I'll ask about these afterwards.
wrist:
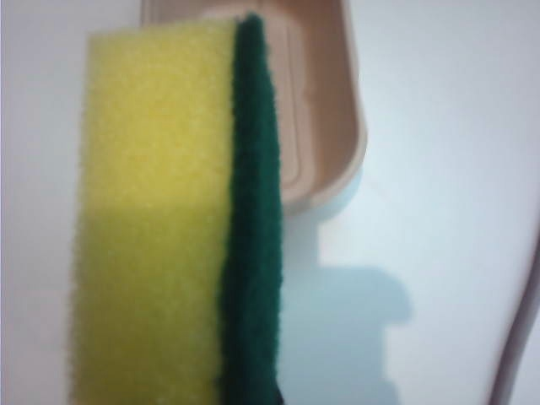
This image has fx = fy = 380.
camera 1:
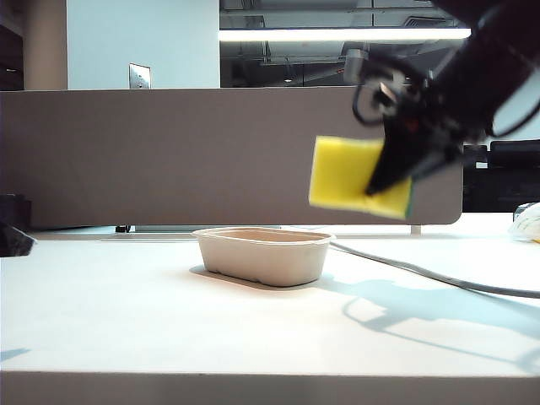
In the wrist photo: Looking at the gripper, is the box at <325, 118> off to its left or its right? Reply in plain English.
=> To center on the box at <325, 118>, the arm must translate right.
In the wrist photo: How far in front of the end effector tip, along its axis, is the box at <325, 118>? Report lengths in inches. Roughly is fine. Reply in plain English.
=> Counting only the direction the gripper points, the box at <325, 118> is ahead of the jaw tips by 6 inches.
